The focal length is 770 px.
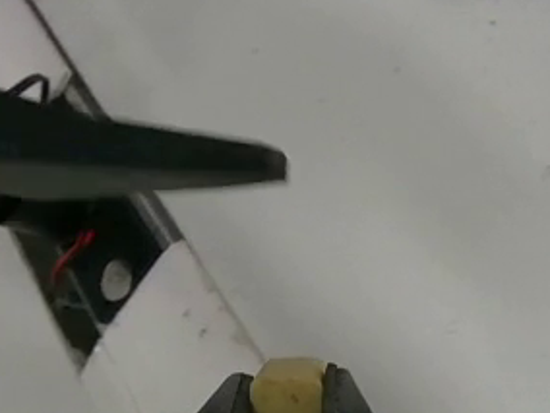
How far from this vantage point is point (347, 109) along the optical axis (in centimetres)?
43.6

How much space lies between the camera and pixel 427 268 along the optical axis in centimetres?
37.7

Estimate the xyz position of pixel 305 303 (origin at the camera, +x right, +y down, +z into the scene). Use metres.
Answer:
(0.017, 0.054, 0.421)

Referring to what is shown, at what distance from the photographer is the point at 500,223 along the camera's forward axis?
357 millimetres

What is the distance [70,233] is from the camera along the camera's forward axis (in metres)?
0.560

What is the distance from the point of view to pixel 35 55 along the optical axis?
67.6cm

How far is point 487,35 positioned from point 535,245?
0.113 meters

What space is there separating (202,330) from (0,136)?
0.337m

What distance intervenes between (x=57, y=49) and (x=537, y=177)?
1.455ft

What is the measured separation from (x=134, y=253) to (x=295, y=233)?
13.8 centimetres

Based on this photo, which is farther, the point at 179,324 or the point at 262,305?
the point at 179,324

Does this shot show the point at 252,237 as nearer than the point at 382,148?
No

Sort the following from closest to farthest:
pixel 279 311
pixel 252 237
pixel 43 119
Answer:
1. pixel 43 119
2. pixel 279 311
3. pixel 252 237

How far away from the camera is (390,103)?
41.7cm

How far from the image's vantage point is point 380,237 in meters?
0.399

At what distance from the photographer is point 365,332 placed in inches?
15.38

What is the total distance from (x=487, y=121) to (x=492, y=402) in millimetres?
136

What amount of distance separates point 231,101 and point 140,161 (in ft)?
1.169

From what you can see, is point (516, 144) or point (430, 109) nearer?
point (516, 144)

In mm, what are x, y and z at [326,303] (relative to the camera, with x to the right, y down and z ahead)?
(28, 53, 411)

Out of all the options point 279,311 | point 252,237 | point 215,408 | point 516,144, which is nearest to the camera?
point 215,408

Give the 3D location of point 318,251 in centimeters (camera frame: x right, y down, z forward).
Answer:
(2.4, 2.5, 42.4)

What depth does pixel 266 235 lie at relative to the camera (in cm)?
45.3
